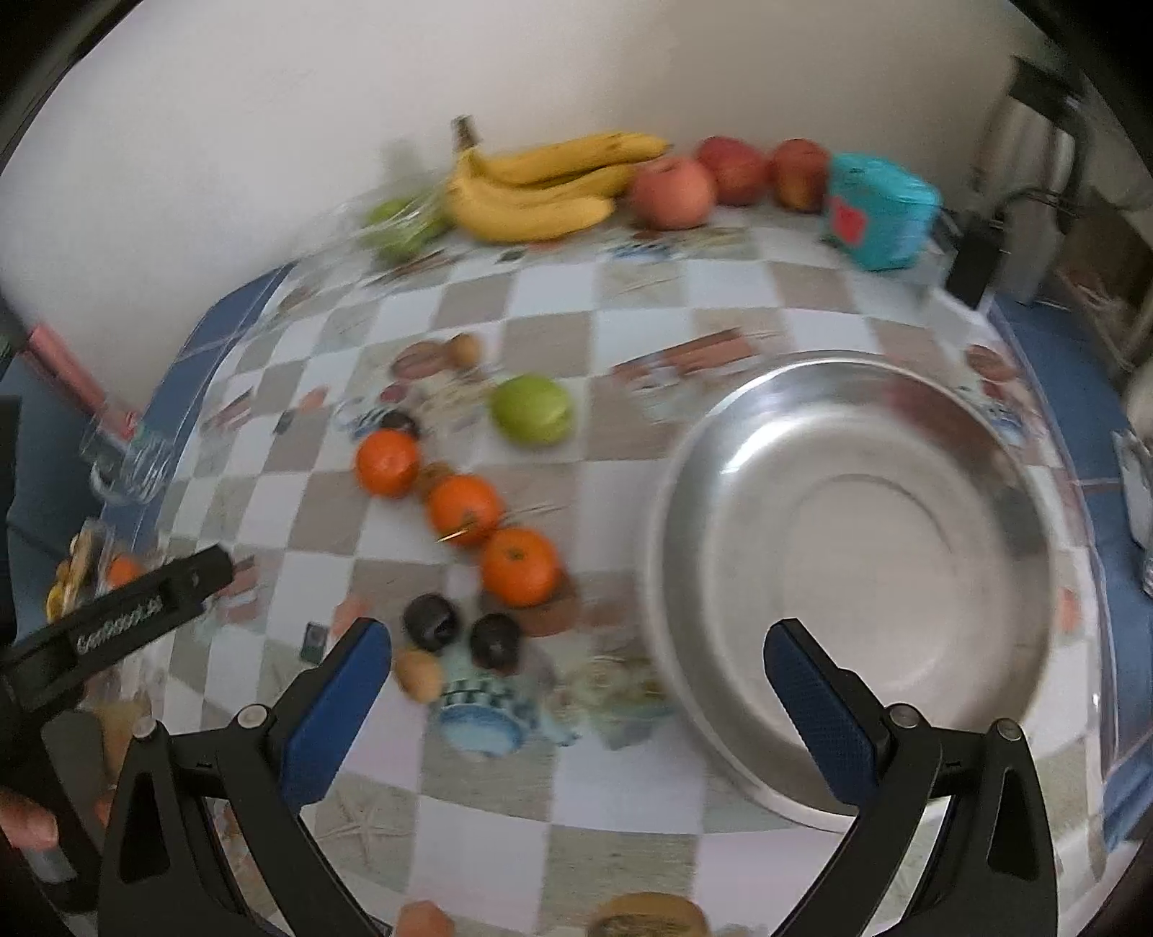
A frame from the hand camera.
Query: Width across the green fruit at pixel (530, 408), please. (Unit: metres)
Result: 0.045
Query: Let me know the depth of the teal box at pixel (878, 210). (Unit: metres)
Result: 0.223
